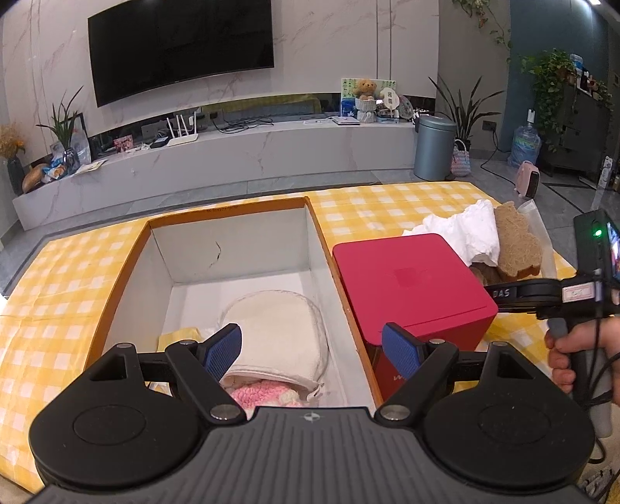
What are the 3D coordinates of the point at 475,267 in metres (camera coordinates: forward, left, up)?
(0.328, -0.209, -0.011)

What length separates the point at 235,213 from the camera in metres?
0.343

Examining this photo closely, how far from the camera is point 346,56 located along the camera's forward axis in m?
1.521

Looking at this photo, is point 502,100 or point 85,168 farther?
point 502,100

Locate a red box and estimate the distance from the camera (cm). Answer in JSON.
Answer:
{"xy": [411, 283], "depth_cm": 22.2}

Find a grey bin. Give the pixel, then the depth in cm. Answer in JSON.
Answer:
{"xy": [434, 147], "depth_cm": 153.2}

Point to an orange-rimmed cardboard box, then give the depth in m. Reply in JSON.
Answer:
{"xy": [231, 210], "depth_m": 0.340}

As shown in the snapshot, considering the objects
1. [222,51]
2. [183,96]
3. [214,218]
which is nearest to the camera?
[214,218]

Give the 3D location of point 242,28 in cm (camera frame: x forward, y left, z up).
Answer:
(123.7, 39.4, 132.1)

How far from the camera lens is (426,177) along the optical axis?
167.0 centimetres

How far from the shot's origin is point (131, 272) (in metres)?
0.269

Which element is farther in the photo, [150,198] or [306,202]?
[150,198]

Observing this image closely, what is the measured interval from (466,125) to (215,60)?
1.718 meters

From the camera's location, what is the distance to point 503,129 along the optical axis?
6.372 feet

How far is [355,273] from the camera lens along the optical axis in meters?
0.233

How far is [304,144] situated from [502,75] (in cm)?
181.5

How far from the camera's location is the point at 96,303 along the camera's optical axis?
0.360 meters

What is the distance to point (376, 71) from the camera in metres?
1.601

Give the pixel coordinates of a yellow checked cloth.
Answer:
(174, 335)

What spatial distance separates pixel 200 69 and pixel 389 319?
1.778 meters

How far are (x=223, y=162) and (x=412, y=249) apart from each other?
5.179 ft
